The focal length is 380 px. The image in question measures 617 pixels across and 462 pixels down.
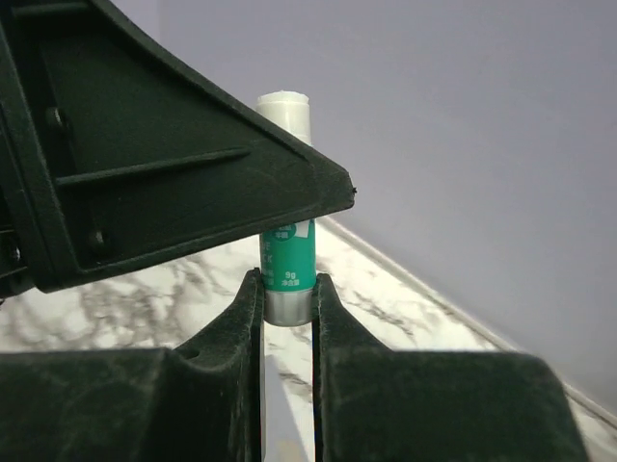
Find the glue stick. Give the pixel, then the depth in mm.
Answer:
(287, 254), 124 mm

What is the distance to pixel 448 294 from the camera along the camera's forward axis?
59.7cm

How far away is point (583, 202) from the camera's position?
42.5 cm

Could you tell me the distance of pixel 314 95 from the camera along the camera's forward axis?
0.558 meters

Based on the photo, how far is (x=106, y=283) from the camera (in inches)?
18.95

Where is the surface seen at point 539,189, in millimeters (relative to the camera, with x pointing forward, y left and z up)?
(444, -270, 53)

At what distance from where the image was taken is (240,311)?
0.341ft

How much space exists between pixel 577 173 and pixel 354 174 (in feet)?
0.948

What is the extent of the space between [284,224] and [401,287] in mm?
507

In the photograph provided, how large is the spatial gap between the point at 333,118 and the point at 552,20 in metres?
0.285

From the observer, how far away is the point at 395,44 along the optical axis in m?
0.455

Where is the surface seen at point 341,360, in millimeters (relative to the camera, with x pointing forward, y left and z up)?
(34, -3, -12)

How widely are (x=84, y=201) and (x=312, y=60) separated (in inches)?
19.50

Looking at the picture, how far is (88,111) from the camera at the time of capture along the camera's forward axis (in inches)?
3.88

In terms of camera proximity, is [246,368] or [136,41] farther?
[136,41]

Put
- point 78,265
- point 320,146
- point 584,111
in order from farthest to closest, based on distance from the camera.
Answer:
point 320,146 > point 584,111 > point 78,265

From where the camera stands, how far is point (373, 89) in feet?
1.642

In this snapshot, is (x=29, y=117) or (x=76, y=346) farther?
(x=76, y=346)
